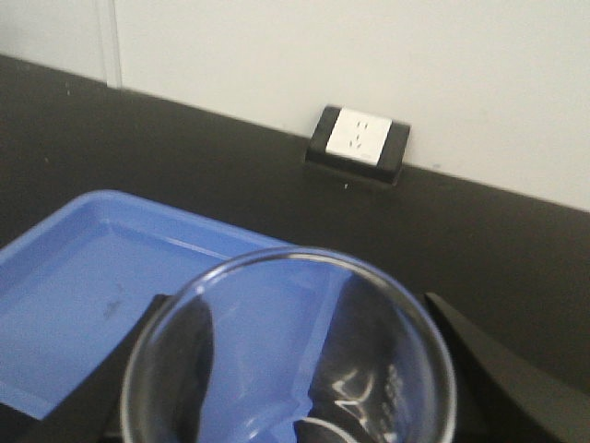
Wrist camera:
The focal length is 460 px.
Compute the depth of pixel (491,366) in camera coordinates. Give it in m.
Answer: 0.085 meters.
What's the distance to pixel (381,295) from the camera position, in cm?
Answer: 10.2 centimeters.
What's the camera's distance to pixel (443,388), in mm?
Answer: 86 millimeters.
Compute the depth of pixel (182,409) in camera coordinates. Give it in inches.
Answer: 3.8 inches.
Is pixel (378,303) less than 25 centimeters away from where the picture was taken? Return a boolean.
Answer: True
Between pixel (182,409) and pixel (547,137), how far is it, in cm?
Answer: 73.1 centimeters.
